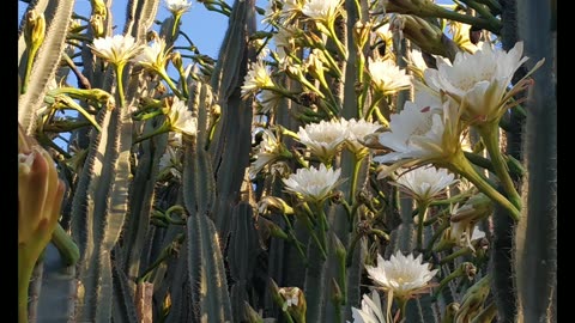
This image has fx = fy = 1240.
### Set the gripper width for the flower bud at (35, 29): how wide is it?
Options: 3 centimeters | 5 centimeters | 2 centimeters
5 centimeters

### So how far away from us is the flower bud at (35, 29) in this picture?
Options: 299 centimeters | 444 centimeters
299 centimeters

